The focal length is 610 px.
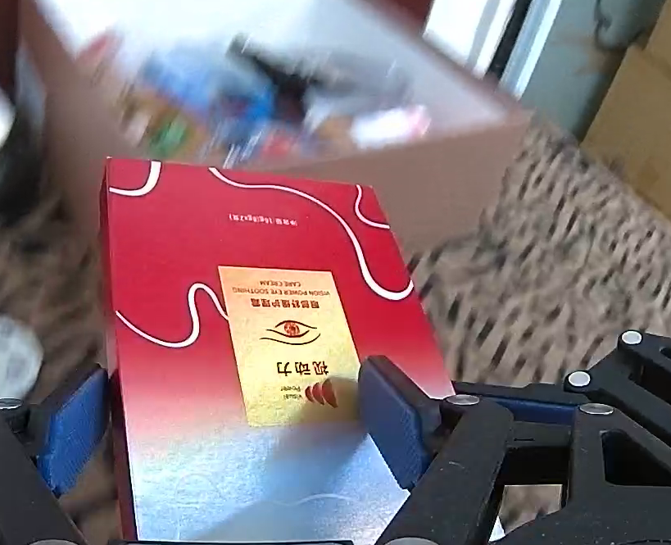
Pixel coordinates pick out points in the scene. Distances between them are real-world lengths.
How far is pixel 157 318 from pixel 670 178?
4.383 ft

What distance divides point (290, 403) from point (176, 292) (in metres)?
0.039

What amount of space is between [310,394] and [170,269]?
0.046 metres

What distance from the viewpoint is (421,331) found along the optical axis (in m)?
0.172

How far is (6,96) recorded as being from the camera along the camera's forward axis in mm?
432

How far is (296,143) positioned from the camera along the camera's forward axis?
38.8cm

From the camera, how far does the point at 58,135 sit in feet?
1.172

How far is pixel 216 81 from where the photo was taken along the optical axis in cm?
44.9

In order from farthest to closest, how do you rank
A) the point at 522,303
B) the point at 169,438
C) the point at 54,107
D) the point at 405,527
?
1. the point at 522,303
2. the point at 54,107
3. the point at 169,438
4. the point at 405,527

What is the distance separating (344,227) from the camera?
183 millimetres

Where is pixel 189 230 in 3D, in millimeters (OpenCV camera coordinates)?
(-38, -11, 157)

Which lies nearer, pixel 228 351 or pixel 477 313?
pixel 228 351

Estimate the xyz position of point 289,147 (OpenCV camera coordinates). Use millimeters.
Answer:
(-28, -78, 376)

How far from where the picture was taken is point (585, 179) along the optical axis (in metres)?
0.664

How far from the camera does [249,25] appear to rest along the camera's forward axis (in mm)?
530

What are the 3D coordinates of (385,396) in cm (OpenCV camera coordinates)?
(1.1, 2.6, 12.8)

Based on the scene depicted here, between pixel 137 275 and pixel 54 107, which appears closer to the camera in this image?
pixel 137 275

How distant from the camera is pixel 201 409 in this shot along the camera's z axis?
0.437 feet

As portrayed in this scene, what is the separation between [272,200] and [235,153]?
0.177m

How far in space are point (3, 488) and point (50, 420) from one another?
2.9 centimetres

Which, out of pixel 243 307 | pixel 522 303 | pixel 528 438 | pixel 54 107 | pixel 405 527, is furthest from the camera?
pixel 522 303

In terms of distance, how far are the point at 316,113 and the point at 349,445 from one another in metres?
0.342

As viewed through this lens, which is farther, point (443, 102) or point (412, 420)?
point (443, 102)
